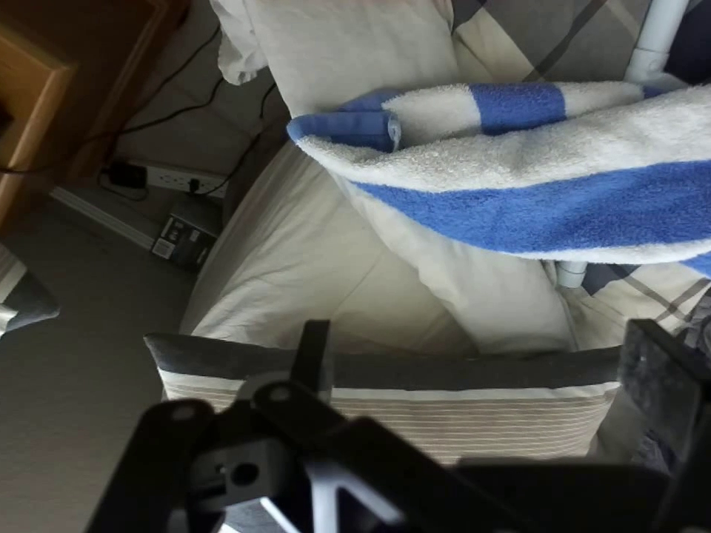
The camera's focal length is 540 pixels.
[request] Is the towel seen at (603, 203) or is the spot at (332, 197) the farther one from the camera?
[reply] The spot at (332, 197)
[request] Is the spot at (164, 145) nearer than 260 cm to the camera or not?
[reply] Yes
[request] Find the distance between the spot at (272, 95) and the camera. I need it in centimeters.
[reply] Approximately 110.9 cm
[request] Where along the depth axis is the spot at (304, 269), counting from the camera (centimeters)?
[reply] Approximately 60.3 cm
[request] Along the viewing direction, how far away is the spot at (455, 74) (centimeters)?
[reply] Approximately 44.3 cm
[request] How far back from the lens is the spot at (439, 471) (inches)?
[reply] Approximately 3.3 in
